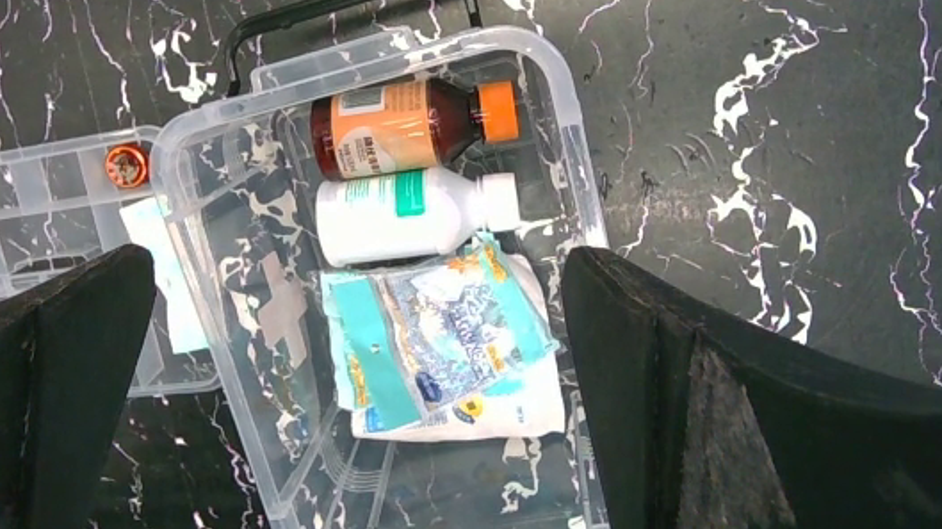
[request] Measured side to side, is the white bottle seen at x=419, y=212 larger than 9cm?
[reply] Nope.
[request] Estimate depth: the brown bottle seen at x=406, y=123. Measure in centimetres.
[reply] Around 33.2cm.
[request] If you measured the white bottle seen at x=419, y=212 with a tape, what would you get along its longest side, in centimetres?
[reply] Around 10.0cm.
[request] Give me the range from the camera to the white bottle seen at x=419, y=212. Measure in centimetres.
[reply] Around 34.1cm.
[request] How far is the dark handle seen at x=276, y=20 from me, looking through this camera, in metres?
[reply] Around 0.294m.
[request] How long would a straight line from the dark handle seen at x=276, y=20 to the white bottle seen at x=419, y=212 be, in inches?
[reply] Around 4.5in.
